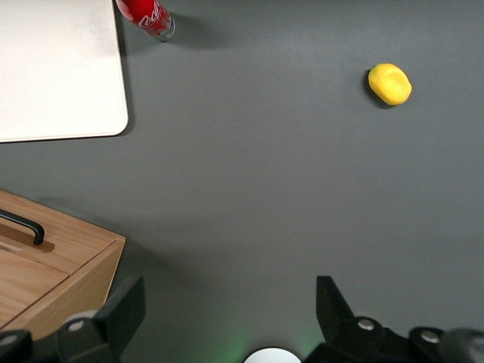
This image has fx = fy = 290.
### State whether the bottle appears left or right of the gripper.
left

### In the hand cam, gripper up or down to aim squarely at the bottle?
up

